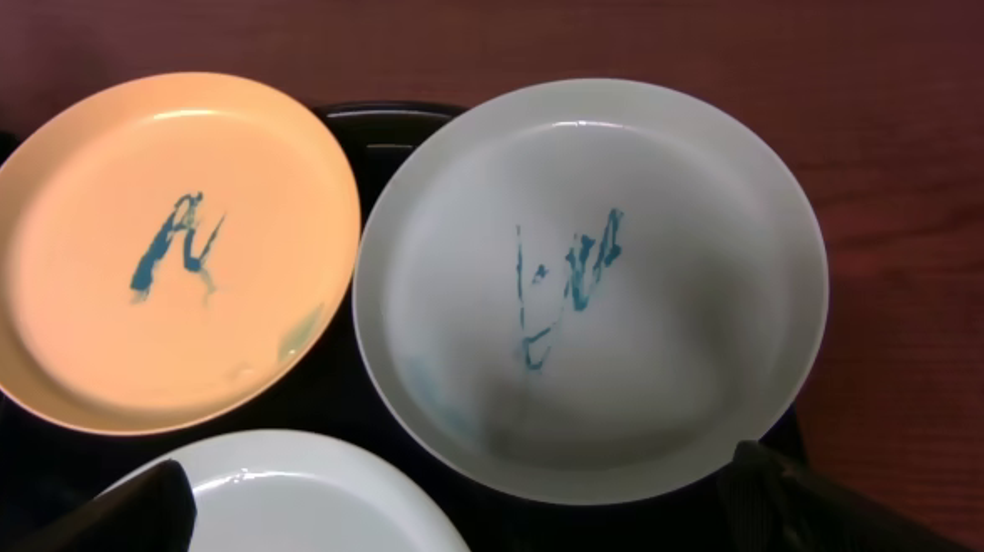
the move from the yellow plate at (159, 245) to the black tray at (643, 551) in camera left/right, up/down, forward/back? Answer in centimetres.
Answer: 21.0 to the right, 11.8 down and 6.6 back
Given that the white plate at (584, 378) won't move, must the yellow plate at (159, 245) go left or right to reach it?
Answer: right
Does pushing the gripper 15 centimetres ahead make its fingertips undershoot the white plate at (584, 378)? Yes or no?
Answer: no
